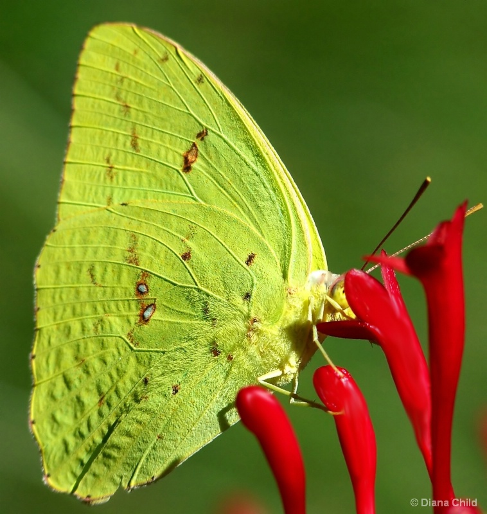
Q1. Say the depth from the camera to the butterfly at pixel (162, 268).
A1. The camera is 11.2 cm from the butterfly at pixel (162, 268).

